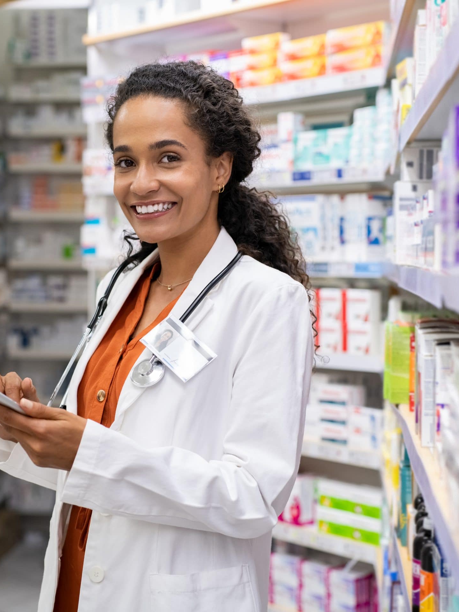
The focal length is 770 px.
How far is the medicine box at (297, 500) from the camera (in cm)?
327.7
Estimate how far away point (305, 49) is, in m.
3.213
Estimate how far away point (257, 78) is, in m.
3.330
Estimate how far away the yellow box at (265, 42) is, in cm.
337.1
